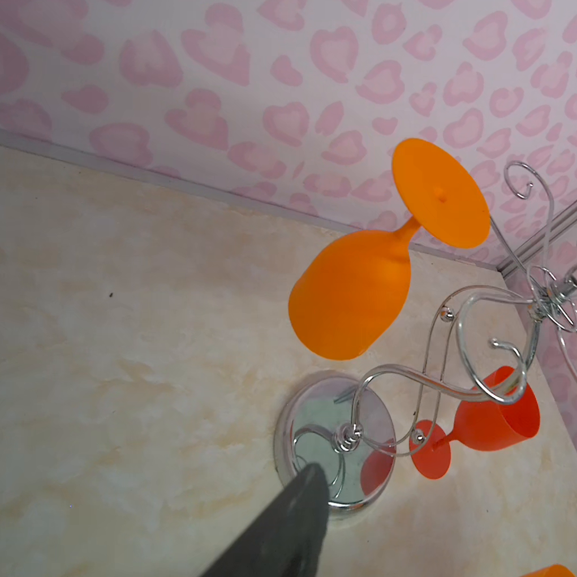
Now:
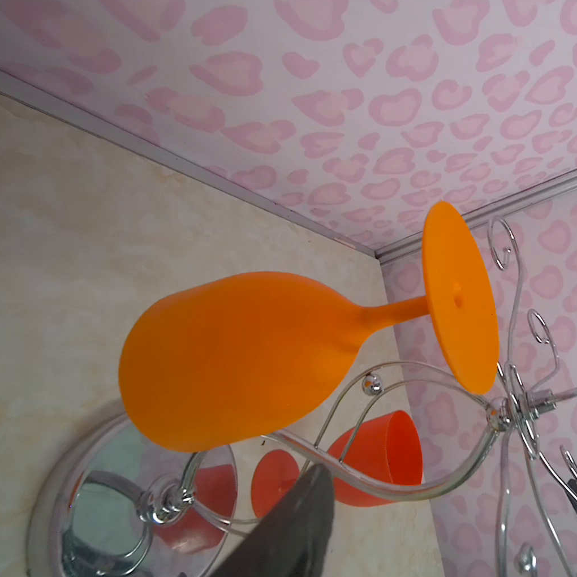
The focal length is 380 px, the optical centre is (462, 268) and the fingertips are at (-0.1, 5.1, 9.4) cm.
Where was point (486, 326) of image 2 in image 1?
[474, 216]
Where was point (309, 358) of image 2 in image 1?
[377, 270]
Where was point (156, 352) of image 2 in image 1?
[304, 299]
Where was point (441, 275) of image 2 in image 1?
[419, 183]
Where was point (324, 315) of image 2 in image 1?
[373, 244]
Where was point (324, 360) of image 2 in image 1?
[386, 269]
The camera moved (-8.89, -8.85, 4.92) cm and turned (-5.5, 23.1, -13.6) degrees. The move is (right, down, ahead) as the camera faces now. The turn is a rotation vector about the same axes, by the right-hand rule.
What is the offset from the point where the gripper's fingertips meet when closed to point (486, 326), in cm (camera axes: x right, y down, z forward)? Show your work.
Match in image 1: (474, 216)
Lens distortion: small
Without the rotation = (474, 216) rotated by (5.5, -23.1, 13.6) degrees = (332, 159)
Disparity in y = 159 - 326 = -167 px
Pixels from centre = 159 - 268 = -109 px
Depth = (focal length · move down - pixels from centre · move ahead) / disparity = (380 · (-8.85) - (-109) · 4.92) / (-167) = (-3363 - (-536.28)) / (-167) = -2826.72 / (-167) = 16.9 cm
Right of the camera ≈ 1.1 cm
Down from the camera ≈ 2.4 cm
Offset = (right, down, depth) - fingertips = (1.1, 2.4, 16.9) - (-0.1, 5.1, 9.4) = (1.2, -2.7, 7.5) cm
Between the fingers? no
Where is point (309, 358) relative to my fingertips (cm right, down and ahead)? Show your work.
Match in image 1: (377, 270)
Lens distortion: small
Without the rotation = (377, 270) rotated by (5.5, -23.1, 13.6) degrees = (196, 185)
Disparity in y = 185 - 358 = -173 px
Pixels from centre = 185 - 268 = -83 px
Depth = (focal length · move down - pixels from centre · move ahead) / disparity = (380 · (-8.85) - (-83) · 4.92) / (-173) = (-3363 - (-408.36)) / (-173) = -2954.64 / (-173) = 17.1 cm
Right of the camera ≈ -6.9 cm
Down from the camera ≈ 3.8 cm
Offset = (right, down, depth) - fingertips = (-6.9, 3.8, 17.1) - (-0.1, 5.1, 9.4) = (-6.8, -1.3, 7.7) cm
Between the fingers? no
